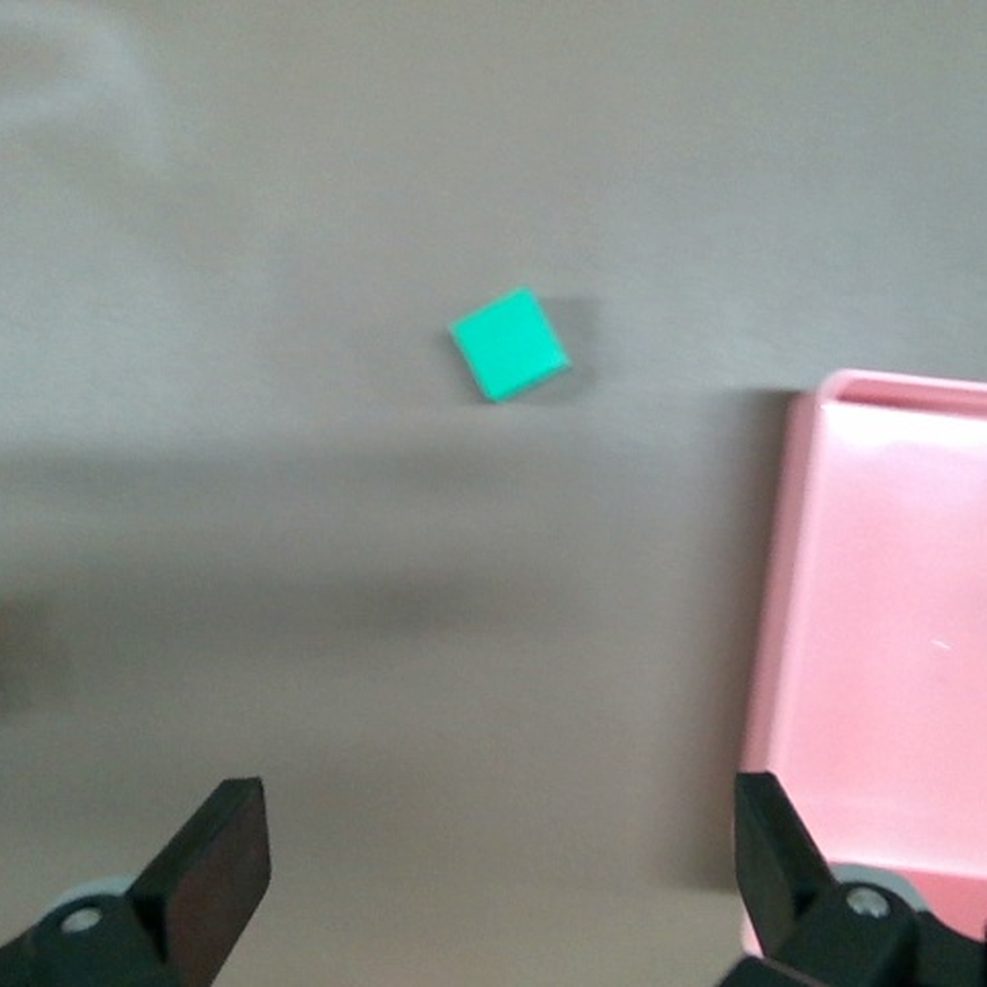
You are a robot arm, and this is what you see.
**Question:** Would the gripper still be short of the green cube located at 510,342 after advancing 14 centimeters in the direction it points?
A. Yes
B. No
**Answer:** A. Yes

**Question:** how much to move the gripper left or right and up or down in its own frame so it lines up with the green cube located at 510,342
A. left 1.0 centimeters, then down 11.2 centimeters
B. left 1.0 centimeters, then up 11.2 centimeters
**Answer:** B. left 1.0 centimeters, then up 11.2 centimeters

